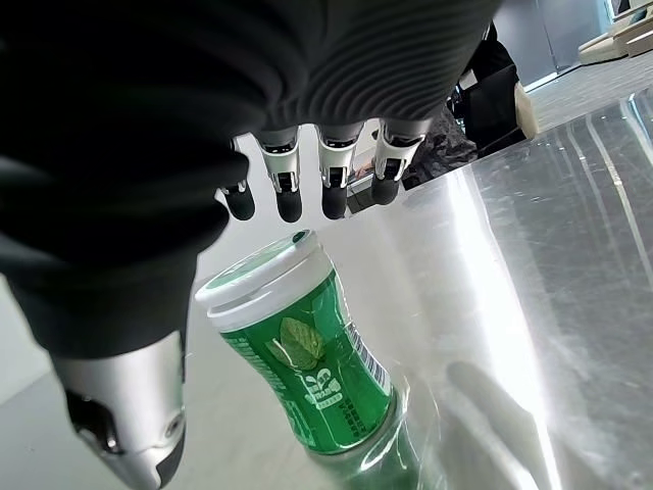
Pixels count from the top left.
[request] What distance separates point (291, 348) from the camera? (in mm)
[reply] ~110 millimetres.
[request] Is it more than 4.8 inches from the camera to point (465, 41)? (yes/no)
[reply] No.
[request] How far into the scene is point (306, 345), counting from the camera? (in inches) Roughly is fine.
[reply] ~4 inches.
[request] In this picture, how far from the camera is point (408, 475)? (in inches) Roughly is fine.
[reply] ~5 inches.
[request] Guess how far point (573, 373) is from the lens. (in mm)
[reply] ~121 millimetres.
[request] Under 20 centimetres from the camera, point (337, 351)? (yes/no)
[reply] Yes.
